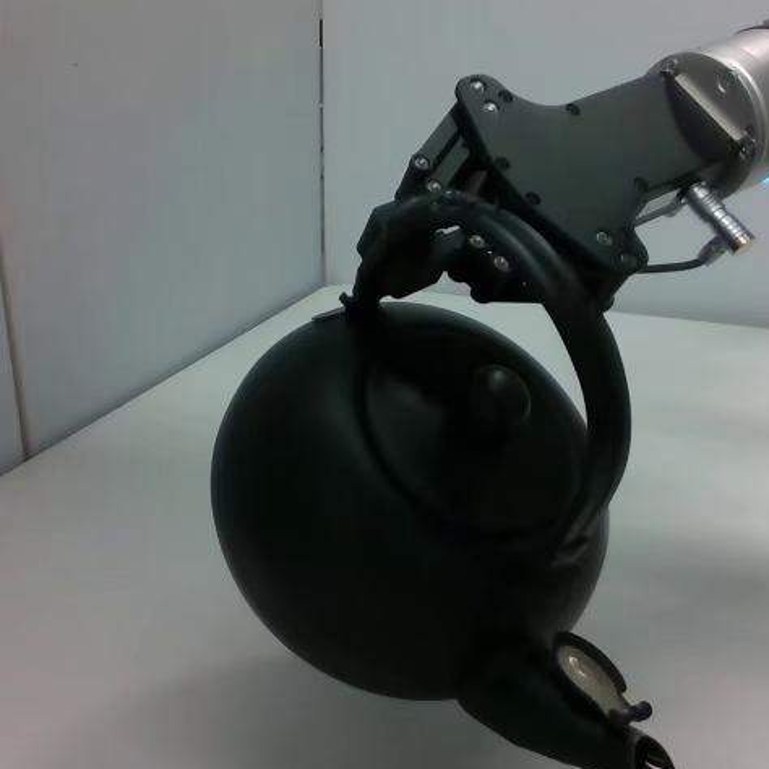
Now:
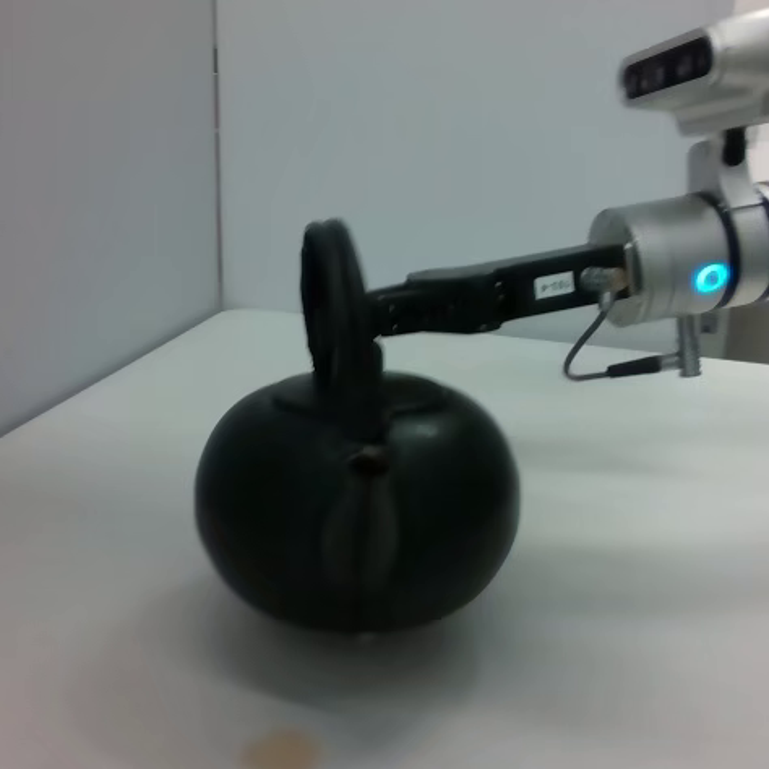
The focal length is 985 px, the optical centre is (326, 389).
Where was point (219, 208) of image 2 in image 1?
[323, 182]
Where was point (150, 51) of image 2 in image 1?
[260, 25]
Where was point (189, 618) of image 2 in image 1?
hidden
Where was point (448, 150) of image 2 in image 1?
hidden
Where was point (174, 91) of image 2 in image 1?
[282, 65]
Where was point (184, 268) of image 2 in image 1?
[288, 242]
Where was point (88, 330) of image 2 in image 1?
[199, 302]
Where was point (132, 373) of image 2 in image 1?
[239, 345]
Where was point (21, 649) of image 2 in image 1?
[151, 607]
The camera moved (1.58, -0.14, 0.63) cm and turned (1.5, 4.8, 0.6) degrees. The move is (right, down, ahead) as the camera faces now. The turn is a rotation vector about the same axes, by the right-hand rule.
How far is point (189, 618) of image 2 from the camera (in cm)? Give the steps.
Same point in image 1: hidden, so can't triangulate
Depth by eye: about 43.1 cm
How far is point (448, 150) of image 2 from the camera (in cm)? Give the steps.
Same point in image 1: hidden, so can't triangulate
Depth by eye: about 80.3 cm
